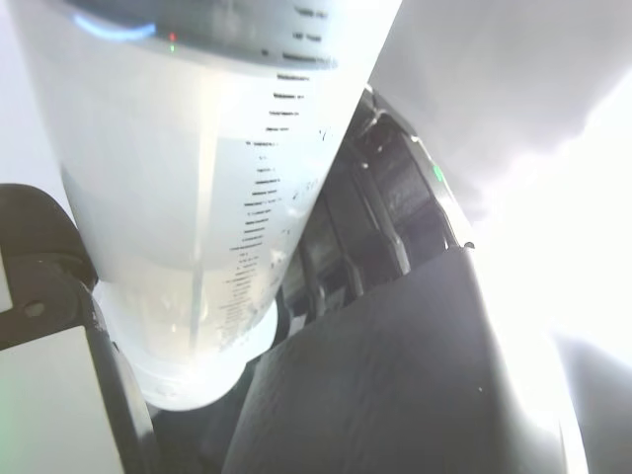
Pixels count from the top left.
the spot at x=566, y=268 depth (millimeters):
449
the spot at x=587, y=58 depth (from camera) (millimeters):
294
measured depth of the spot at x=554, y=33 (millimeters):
290
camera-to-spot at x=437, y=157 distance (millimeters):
390
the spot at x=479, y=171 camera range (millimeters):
389
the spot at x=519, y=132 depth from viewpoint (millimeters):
352
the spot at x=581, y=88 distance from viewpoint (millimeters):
311
